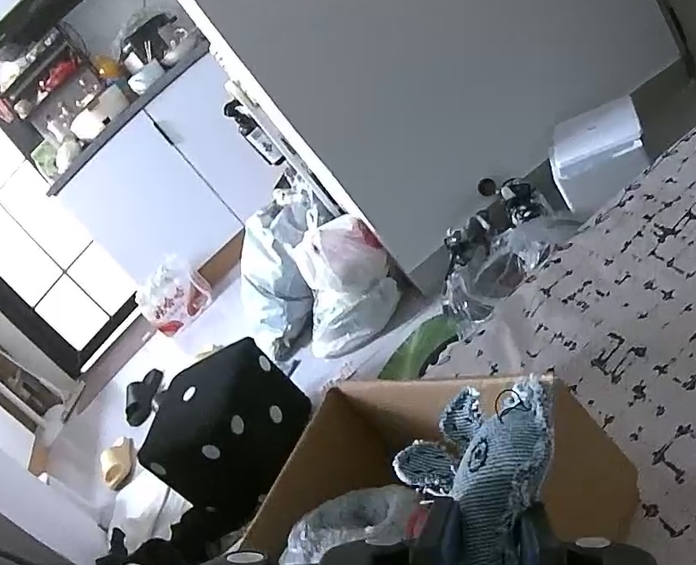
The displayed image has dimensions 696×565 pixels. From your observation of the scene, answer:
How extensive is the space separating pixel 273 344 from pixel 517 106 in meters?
0.832

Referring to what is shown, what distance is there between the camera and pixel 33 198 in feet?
8.870

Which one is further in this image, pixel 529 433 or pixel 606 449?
pixel 606 449

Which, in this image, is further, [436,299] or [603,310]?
[436,299]

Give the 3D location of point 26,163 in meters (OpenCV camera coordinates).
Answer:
(-1.495, -0.570, 2.634)

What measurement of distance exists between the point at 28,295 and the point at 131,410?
120.4 cm

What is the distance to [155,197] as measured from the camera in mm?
2400

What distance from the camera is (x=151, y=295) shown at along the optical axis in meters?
2.336

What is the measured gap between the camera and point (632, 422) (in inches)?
11.97

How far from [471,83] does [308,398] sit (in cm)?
77.5

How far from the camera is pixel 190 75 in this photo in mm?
2271

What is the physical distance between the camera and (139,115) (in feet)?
7.478

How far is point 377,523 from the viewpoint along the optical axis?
0.284 meters

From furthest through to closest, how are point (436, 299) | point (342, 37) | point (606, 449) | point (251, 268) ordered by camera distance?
point (251, 268) > point (436, 299) > point (342, 37) > point (606, 449)

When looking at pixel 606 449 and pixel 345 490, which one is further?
pixel 345 490

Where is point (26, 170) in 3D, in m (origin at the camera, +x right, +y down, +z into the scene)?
(-1.506, -0.543, 2.651)

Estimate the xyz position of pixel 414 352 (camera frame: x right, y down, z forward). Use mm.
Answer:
(137, 144, 1304)

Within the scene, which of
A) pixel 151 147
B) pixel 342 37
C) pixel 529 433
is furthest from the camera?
pixel 151 147

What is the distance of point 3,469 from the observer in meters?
1.479

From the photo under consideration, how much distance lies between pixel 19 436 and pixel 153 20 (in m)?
1.822

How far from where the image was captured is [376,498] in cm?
30.1

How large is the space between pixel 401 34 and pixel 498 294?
0.578m

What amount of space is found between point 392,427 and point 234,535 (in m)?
1.026
